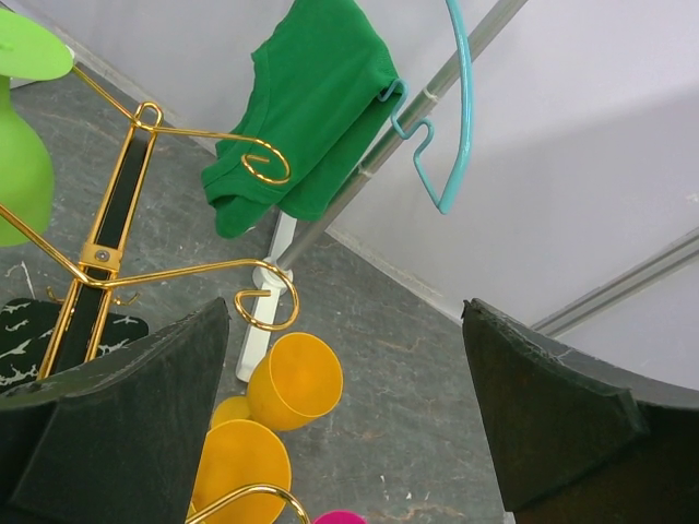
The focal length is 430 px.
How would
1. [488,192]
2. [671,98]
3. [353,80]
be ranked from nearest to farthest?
[353,80] < [671,98] < [488,192]

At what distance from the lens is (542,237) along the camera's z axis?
752mm

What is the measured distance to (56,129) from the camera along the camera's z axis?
61.3cm

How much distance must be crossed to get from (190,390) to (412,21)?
60.5 centimetres

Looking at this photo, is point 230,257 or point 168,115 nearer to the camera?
point 230,257

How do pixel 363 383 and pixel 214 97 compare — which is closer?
pixel 363 383

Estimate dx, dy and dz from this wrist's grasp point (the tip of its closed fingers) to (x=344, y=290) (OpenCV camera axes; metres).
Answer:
(-0.006, 0.032, 0.607)

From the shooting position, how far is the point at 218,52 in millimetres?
668

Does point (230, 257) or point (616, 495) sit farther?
point (230, 257)

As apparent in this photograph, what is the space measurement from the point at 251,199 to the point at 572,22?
0.467m

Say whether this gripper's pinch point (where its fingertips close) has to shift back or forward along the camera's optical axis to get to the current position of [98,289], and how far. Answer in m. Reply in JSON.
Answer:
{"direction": "forward", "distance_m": 0.078}

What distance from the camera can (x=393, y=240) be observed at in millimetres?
817

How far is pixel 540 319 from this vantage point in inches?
34.68

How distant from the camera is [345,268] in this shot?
79.5 centimetres

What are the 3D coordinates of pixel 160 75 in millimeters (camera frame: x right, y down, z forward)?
(-321, -319, 718)

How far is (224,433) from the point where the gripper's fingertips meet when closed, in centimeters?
26.0

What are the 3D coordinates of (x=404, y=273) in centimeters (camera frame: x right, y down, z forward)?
(11.2, 2.0, 86.1)

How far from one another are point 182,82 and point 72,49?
0.650 feet

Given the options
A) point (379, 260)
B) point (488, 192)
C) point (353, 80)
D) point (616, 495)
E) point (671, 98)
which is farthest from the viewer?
point (379, 260)

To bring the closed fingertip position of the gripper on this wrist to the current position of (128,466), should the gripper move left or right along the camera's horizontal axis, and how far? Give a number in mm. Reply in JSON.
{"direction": "left", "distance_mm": 41}

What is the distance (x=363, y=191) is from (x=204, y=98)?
313 mm

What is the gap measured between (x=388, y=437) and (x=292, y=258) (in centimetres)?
29.8

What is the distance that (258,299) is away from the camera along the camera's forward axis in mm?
621

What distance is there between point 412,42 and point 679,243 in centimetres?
54.8

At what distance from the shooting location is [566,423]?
3.15 inches

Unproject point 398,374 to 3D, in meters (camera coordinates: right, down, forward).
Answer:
(0.081, 0.186, 0.709)

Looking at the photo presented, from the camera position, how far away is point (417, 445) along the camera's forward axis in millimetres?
645
